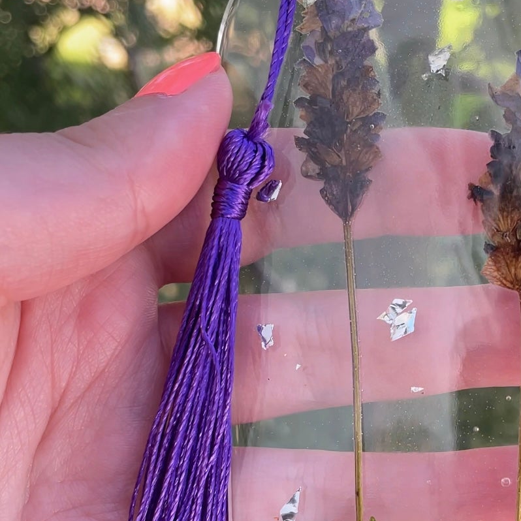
the tassel knot how wide
Measure in mm.
Answer:
6 mm.
What depth does the camera see the clear resin slab at?
[A] 157 mm [B] 251 mm
Answer:
[A] 157 mm
Tell me the actual length of the tassel knot. Measure in mm.
Answer:
11 mm.
